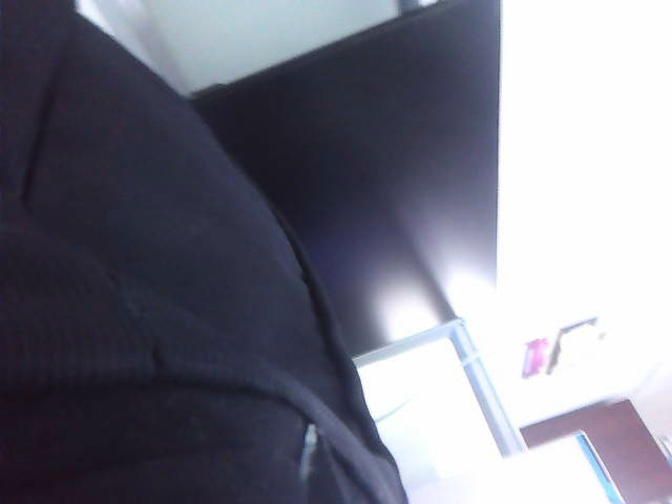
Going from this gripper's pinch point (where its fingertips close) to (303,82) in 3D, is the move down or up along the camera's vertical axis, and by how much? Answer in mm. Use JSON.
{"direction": "up", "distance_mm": 186}

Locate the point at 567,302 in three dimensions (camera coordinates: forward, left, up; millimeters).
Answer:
(1265, -588, -131)

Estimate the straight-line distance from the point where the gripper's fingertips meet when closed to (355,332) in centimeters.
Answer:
70.2

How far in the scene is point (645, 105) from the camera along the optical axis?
29.89 inches

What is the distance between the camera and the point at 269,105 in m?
0.423

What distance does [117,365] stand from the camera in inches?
3.37

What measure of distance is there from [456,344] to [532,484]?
12.10 inches

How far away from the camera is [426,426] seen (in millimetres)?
909

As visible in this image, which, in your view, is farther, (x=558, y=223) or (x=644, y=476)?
(x=644, y=476)

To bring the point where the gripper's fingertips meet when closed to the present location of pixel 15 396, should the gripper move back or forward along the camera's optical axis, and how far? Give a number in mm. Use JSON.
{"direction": "back", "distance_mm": 20}

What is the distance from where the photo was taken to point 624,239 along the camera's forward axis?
1.093m

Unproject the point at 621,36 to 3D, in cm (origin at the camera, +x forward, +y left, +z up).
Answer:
(64.1, -37.0, 29.1)

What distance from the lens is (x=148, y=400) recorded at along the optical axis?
0.289ft

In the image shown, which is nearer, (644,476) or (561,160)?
(561,160)

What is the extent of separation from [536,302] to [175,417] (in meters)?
1.258

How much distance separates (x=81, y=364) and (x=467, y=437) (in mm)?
905

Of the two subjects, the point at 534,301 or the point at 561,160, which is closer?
the point at 561,160

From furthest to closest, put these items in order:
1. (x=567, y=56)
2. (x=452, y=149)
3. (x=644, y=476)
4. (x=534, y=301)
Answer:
1. (x=644, y=476)
2. (x=534, y=301)
3. (x=567, y=56)
4. (x=452, y=149)

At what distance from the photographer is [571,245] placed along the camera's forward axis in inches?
41.27

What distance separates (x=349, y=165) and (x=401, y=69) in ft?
0.368

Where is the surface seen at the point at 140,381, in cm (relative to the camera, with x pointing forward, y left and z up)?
(8.8, 3.8, -2.4)

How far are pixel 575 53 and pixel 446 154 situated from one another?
0.283 metres

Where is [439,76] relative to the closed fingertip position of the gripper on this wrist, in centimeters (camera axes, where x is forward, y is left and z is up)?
(34.8, -9.7, 20.2)

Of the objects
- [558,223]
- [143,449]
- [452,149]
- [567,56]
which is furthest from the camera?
[558,223]

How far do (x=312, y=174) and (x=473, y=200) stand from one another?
219mm

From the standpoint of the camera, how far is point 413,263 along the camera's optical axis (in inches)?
26.48

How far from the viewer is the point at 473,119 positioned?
0.494m
